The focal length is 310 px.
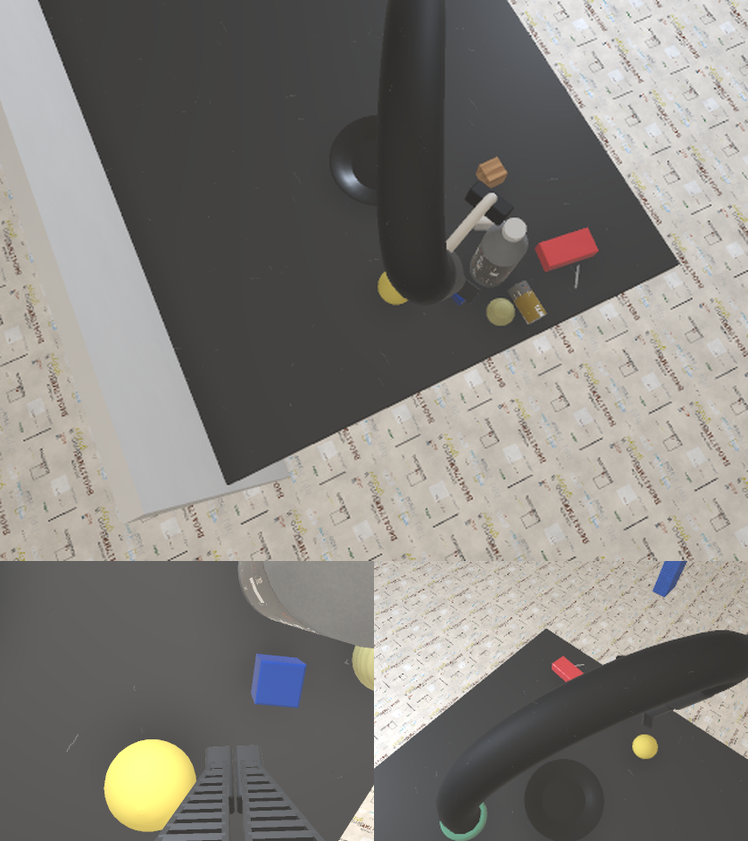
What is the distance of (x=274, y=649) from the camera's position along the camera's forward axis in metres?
0.199

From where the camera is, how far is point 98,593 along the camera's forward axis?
0.200m

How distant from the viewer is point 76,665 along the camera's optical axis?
21.5 cm

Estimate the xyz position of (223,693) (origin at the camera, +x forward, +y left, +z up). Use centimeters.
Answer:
(21.1, -2.5, 0.5)

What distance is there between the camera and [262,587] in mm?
106

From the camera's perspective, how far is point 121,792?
17.9 cm

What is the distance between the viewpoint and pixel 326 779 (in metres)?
0.223

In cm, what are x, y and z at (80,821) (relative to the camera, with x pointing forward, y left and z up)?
(25.3, 8.1, -9.4)

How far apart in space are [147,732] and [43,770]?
8.3 cm

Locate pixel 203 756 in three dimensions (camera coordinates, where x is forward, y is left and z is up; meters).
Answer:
(0.226, -0.013, -0.041)

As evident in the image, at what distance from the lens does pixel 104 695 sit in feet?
0.720

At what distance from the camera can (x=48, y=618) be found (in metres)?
0.208

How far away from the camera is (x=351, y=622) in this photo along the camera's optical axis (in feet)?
0.222
